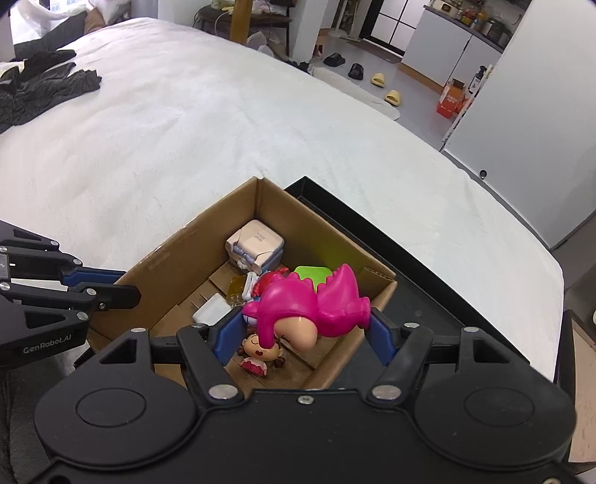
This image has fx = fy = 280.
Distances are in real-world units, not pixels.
<question>Tell me how far it is between the spot at pixel (x=528, y=178) and the spot at pixel (x=218, y=45). Roughly is fine.</question>
<answer>About 1556 millimetres, straight-line.</answer>
<question>Is the spot at pixel (x=298, y=371) nearer the camera than the spot at pixel (x=528, y=178), or is it the reverse?</question>
<answer>The spot at pixel (x=298, y=371), by the look of it.</answer>
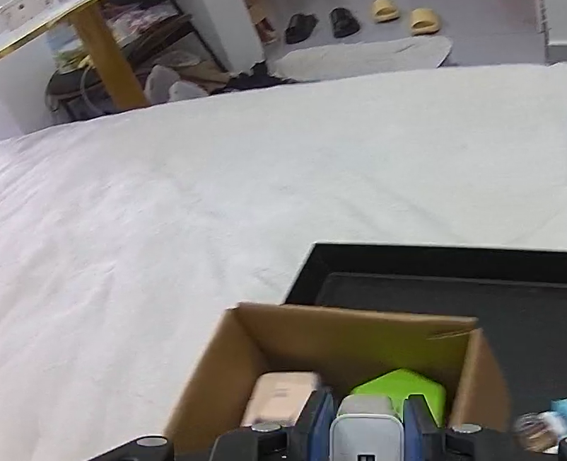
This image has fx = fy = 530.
<question>Tell me how far it is between the spot at pixel (x=530, y=13) and the spot at pixel (x=547, y=54). Roughly is fine.</question>
<answer>About 384 millimetres, straight-line.</answer>
<question>Is the spot at pixel (x=547, y=54) nearer the camera than the spot at pixel (x=530, y=13), or is it the reverse?</question>
<answer>The spot at pixel (x=547, y=54), by the look of it.</answer>
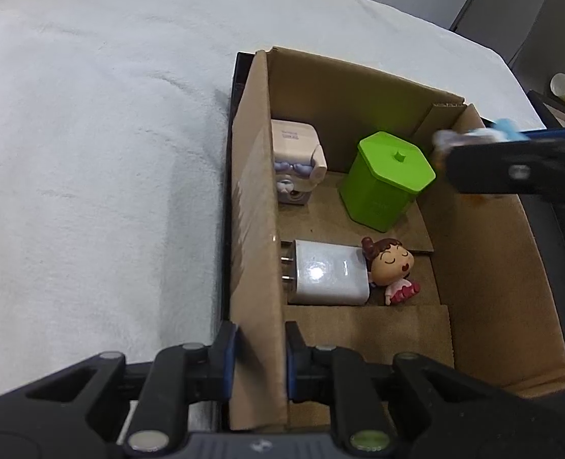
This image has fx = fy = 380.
<question>Tell me how far it is between the spot at pixel (x=339, y=101) and the spot at pixel (x=323, y=35). Roughly is fine.</question>
<answer>About 272 millimetres, straight-line.</answer>
<question>Is the spot at pixel (x=226, y=74) nearer the camera than the spot at pixel (x=323, y=35), or is it the reverse?</question>
<answer>The spot at pixel (x=226, y=74), by the look of it.</answer>
